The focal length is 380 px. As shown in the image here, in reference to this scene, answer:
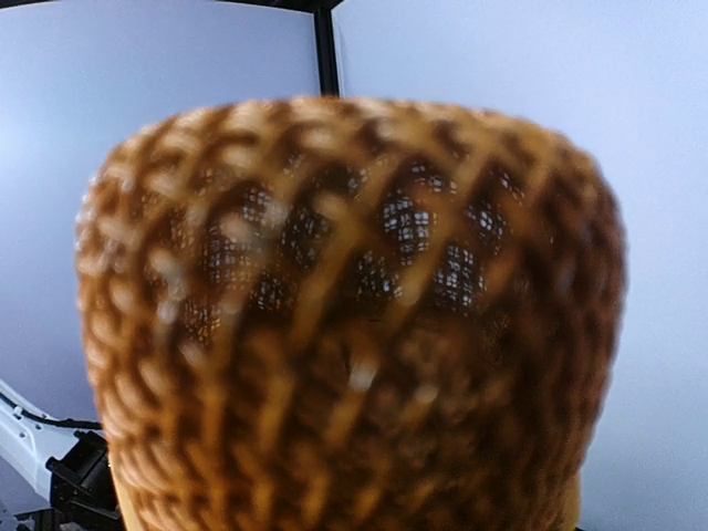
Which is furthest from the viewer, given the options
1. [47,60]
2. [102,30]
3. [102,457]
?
[102,30]

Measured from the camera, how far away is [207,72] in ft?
1.987

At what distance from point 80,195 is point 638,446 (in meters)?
0.901

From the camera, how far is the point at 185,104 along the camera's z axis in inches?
23.36

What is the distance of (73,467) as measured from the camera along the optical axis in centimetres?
21.3

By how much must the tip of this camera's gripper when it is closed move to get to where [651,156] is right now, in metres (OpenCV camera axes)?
(0.339, -0.173, 0.217)

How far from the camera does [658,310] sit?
329 millimetres

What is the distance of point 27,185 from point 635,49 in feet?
2.819

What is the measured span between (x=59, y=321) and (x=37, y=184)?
9.00 inches

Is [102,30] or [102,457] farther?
[102,30]

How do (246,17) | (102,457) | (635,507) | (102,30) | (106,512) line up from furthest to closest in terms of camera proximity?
(246,17) → (102,30) → (635,507) → (102,457) → (106,512)

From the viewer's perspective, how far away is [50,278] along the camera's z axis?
1.612 feet

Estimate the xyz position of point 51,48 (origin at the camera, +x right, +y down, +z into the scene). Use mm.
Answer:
(-490, -366, 429)

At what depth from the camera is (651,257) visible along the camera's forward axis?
0.332 metres

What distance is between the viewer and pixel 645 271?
340 mm

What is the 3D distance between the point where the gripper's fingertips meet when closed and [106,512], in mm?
249

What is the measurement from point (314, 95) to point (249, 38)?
18.5 cm

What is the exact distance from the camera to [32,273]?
47.2cm

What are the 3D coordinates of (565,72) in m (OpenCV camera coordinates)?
(0.274, -0.239, 0.371)

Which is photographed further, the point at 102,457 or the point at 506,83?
the point at 506,83

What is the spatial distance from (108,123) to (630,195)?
756 mm

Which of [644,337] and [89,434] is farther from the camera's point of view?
[644,337]

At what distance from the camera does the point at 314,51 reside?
0.725 metres

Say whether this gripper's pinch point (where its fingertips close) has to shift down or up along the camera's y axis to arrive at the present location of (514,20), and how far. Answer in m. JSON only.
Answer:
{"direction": "up", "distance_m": 0.386}

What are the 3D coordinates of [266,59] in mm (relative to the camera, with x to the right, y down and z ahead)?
(-155, -412, 667)

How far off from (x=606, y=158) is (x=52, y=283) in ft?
2.662

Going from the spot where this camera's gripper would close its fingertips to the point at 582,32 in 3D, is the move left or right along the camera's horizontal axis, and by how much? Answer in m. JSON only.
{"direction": "right", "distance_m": 0.289}
